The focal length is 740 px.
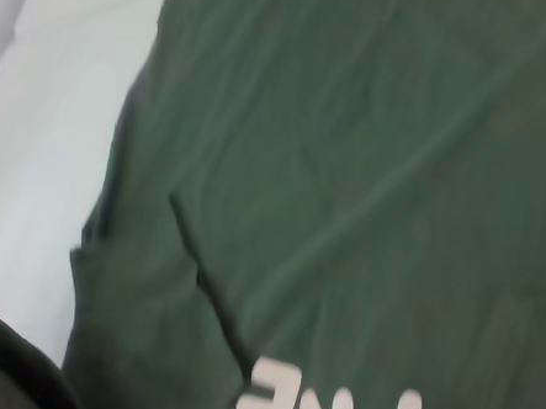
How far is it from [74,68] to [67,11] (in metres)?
0.113

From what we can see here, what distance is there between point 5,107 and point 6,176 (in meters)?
0.122

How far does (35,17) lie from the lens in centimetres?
89.8

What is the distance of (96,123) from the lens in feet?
2.200

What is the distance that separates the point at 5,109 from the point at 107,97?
0.232 metres

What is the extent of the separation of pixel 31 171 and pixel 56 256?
14.0 cm

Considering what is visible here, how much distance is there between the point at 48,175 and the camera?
69.7cm

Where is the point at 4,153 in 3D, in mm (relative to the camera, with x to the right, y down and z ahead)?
(-284, -54, 799)

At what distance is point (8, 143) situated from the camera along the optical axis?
31.55 inches

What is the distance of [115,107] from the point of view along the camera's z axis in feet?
2.154

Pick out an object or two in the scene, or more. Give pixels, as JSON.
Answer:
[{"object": "shirt", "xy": [409, 115]}]

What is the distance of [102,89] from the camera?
68.9 cm

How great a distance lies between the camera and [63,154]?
2.274ft

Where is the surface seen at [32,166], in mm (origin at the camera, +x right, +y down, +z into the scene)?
(-233, -36, 730)

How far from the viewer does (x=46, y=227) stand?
2.160 ft
